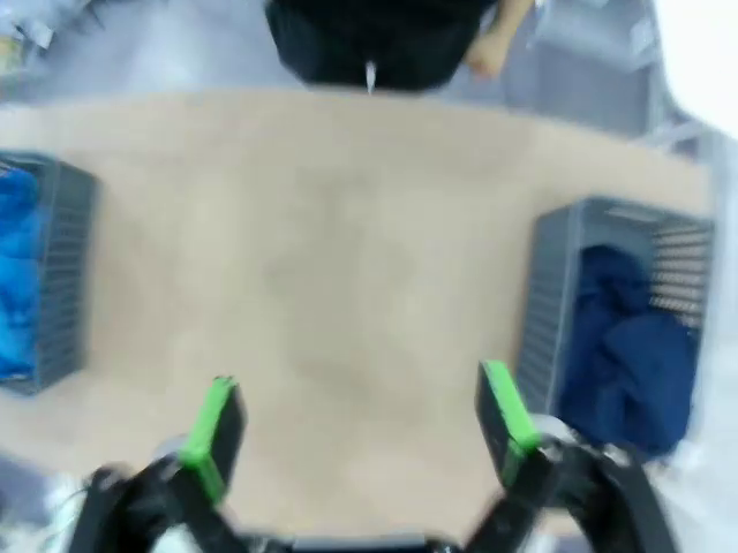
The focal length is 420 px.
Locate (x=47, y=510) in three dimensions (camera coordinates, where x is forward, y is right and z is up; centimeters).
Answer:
(136.7, -154.0, -107.4)

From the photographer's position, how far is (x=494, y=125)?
49.0 cm

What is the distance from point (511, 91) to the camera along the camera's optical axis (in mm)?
1376

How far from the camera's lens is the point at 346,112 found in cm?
48.5

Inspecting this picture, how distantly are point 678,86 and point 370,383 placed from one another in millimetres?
675

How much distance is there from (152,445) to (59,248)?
0.294m

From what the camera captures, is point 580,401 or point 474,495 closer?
point 580,401

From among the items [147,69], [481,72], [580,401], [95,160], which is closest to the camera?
[580,401]

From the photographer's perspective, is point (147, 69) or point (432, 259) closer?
point (432, 259)

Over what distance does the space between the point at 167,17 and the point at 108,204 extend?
1.307 metres

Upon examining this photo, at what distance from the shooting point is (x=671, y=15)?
48.8 centimetres

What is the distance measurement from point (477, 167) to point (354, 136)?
0.511 feet

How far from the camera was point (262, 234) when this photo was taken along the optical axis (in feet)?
1.614

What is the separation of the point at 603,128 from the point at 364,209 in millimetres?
1388

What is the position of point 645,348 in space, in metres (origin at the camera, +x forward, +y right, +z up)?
(0.339, 0.264, -0.059)

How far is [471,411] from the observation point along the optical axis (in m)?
0.513

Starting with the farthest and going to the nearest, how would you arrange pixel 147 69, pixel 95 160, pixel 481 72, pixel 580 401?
1. pixel 147 69
2. pixel 481 72
3. pixel 95 160
4. pixel 580 401

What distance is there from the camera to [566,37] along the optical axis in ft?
4.251

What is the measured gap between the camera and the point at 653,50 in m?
1.244

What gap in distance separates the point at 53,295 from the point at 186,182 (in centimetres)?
22.3

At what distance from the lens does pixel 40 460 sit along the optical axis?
1.656 ft

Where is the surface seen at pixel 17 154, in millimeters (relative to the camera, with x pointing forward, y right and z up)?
(359, -423, 159)

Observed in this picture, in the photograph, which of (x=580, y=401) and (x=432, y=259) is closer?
(x=580, y=401)
